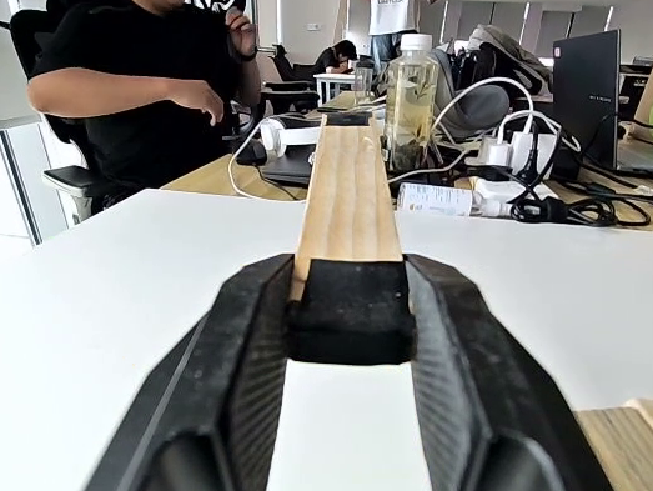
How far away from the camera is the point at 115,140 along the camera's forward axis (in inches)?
36.77

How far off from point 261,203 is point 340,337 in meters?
0.432

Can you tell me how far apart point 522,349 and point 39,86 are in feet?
3.508

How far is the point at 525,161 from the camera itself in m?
0.529

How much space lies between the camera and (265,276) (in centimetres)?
8.2

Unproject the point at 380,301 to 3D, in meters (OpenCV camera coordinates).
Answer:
(0.013, 0.014, 0.090)

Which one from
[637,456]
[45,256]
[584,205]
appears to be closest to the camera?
[637,456]

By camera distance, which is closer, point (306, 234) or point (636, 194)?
point (306, 234)

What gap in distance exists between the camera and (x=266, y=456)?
2.73 inches

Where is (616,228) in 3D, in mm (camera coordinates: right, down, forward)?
(365, -22, 457)

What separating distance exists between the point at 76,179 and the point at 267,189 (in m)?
0.632

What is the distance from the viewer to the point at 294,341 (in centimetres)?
8.7

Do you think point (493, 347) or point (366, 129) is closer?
point (493, 347)

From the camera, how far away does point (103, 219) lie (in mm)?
442

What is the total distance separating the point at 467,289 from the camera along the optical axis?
72mm

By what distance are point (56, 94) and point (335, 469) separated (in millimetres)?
978

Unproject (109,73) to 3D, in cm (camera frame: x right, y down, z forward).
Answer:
(-50.0, -39.8, 92.0)

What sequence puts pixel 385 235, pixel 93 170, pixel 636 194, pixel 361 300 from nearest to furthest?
pixel 361 300
pixel 385 235
pixel 636 194
pixel 93 170

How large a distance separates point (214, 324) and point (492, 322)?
4.8cm

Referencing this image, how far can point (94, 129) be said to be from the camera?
932mm

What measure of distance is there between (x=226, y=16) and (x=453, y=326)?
1.207 meters

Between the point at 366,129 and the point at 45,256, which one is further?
the point at 45,256

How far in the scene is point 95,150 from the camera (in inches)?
37.70
